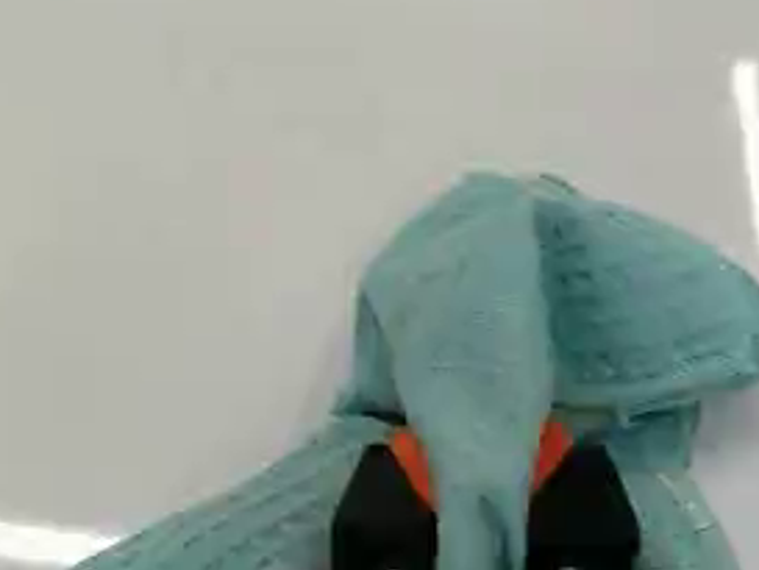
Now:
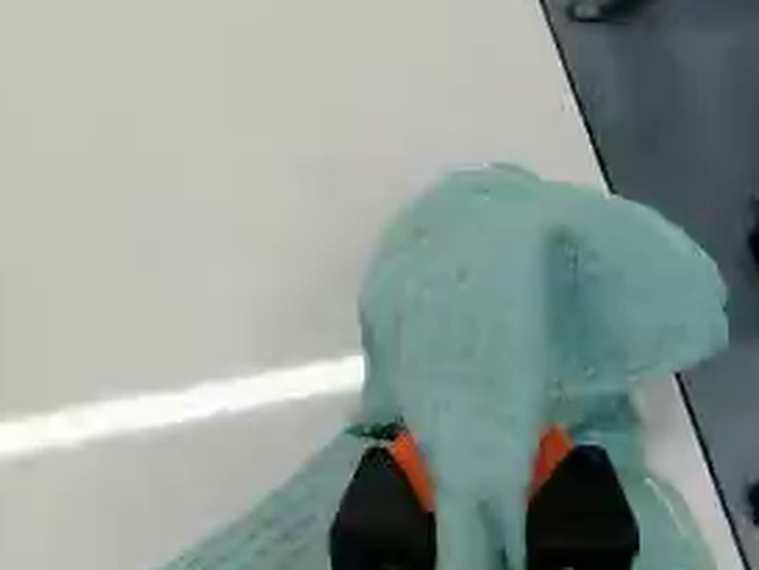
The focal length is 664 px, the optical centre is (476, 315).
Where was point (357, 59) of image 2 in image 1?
out of view
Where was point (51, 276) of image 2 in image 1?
out of view
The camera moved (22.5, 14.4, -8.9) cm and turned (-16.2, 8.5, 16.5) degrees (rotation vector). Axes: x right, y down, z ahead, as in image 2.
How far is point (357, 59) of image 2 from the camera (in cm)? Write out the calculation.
Same point in image 1: out of view, so can't triangulate
Depth by eye ≈ 30.4 cm
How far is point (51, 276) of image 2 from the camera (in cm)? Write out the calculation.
Same point in image 1: out of view, so can't triangulate
Depth by eye ≈ 26.2 cm
